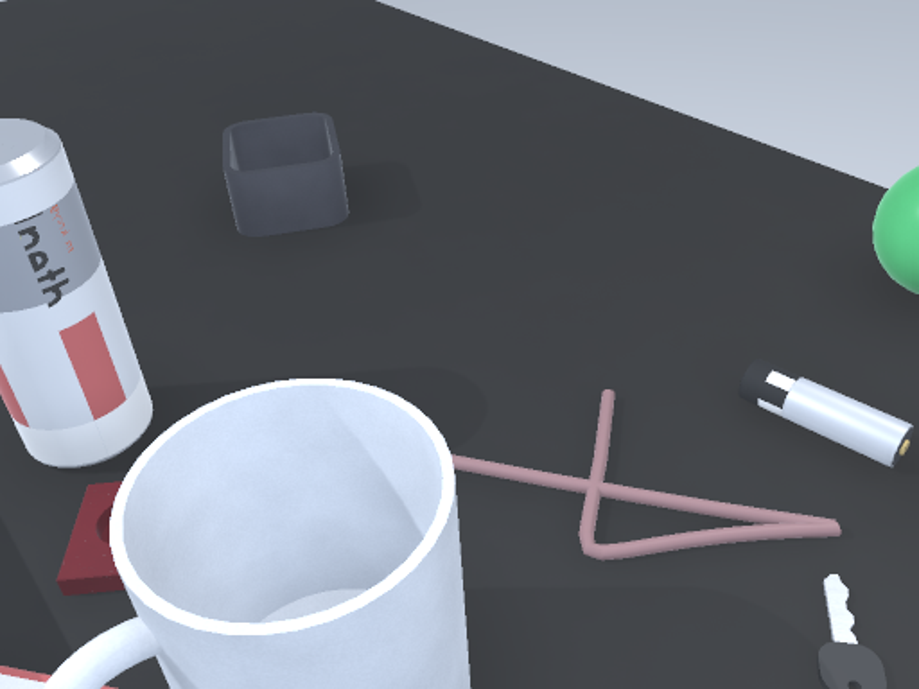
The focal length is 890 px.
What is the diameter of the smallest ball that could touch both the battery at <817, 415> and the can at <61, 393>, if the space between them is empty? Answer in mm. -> 251
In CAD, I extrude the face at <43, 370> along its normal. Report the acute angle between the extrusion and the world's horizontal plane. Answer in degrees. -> 0
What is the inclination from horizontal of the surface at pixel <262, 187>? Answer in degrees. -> 90
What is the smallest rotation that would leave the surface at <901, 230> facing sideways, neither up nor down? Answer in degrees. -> 14
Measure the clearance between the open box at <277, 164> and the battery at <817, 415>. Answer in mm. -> 253
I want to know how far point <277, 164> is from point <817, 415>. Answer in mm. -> 359
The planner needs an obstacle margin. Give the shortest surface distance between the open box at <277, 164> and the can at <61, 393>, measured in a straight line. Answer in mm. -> 137
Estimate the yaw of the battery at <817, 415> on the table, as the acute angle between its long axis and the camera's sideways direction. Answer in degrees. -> 43
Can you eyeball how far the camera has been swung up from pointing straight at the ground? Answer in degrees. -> 52
